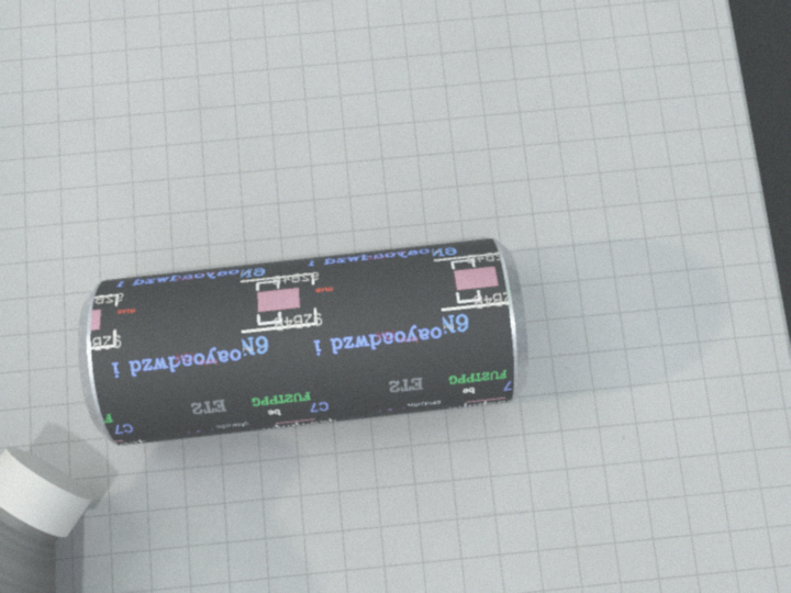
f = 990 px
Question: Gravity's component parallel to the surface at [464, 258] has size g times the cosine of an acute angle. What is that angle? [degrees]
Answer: 51

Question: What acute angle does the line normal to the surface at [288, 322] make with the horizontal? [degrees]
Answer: 87

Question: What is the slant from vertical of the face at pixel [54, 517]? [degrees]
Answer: 39

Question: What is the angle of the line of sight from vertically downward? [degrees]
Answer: 12

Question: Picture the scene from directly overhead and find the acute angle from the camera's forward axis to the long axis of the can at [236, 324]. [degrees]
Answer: 84

